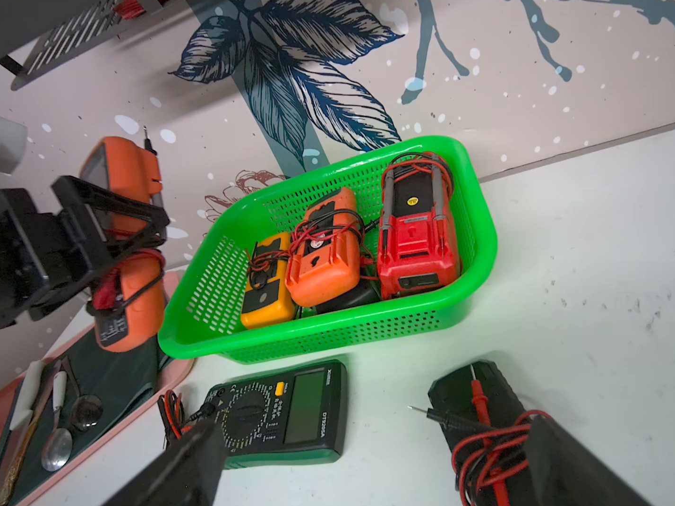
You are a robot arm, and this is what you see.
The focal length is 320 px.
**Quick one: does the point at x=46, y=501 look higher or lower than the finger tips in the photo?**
Lower

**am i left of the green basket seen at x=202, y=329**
No

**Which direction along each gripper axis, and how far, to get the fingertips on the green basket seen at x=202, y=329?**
Left 21.5 cm / down 16.8 cm / forward 25.0 cm

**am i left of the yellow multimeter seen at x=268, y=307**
No

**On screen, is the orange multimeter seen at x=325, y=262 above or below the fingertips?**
Above

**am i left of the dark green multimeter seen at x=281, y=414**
No

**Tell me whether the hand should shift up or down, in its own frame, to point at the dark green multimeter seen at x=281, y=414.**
Down

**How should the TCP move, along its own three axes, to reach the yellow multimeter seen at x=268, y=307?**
Left 13.5 cm / down 15.0 cm / forward 26.8 cm

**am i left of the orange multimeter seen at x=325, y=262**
No

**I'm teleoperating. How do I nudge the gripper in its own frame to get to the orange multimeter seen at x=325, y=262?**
Left 5.3 cm / down 7.1 cm / forward 23.5 cm

